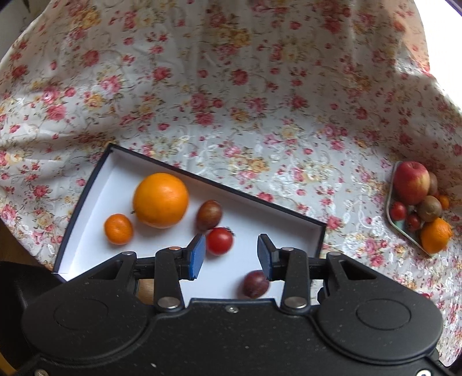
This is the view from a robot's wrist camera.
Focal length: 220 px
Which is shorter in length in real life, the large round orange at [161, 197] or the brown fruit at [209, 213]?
the brown fruit

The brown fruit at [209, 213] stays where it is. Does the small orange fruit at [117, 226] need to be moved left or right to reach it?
right

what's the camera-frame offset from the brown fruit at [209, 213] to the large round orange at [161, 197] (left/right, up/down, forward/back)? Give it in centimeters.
left 5.1 centimeters, then up 2.0 centimeters, then back 2.7 centimeters

